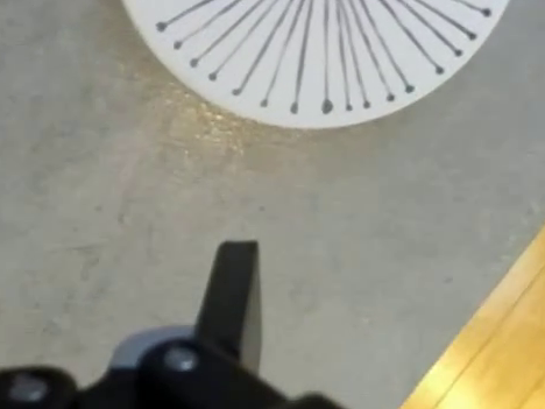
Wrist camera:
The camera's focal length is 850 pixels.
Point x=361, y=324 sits 281 mm from the camera.
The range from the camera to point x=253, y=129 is 241 mm.
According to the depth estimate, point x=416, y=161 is 250 mm from the camera.
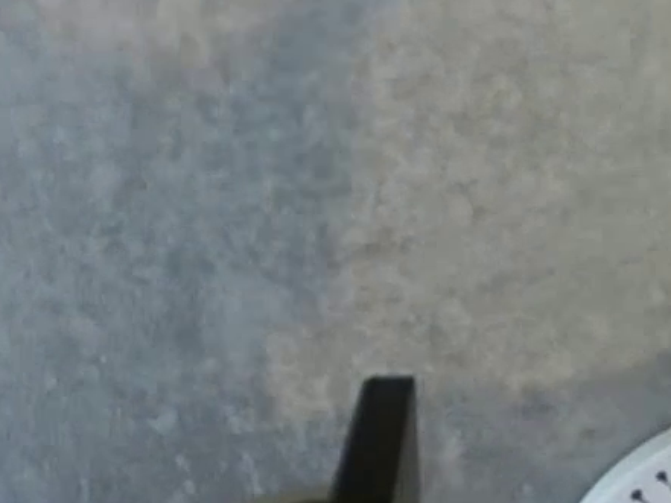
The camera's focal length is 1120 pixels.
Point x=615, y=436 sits 220 mm from the camera.
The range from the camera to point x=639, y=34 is 192 mm.
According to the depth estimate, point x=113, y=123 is 208 mm from the camera.
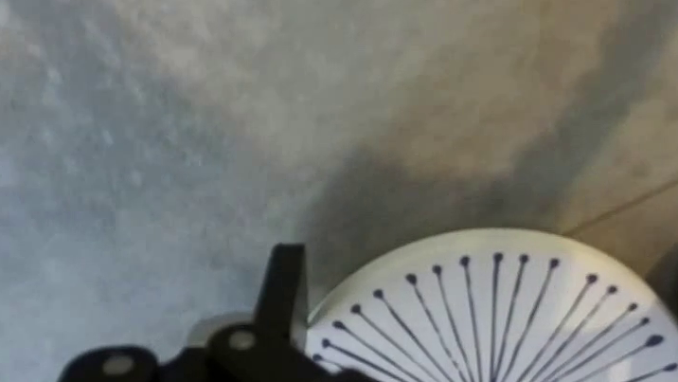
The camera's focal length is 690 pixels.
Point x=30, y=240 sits 163 mm from the camera.
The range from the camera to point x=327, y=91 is 147 mm.
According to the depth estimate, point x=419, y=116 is 148 mm from the camera.
